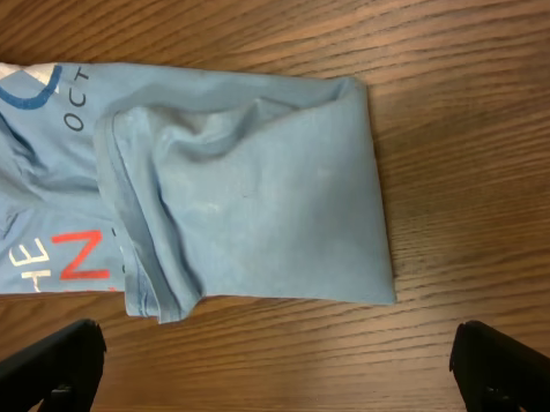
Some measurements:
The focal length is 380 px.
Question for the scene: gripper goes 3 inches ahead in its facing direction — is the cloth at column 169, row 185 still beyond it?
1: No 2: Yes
2: Yes
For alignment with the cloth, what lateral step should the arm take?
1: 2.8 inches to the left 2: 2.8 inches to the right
1: 2.8 inches to the left
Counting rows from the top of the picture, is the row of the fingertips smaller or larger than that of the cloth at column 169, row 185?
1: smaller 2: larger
2: larger
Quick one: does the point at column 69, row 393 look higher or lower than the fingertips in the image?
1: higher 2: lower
2: lower
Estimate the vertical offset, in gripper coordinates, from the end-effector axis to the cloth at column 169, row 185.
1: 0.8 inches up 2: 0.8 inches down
2: 0.8 inches down
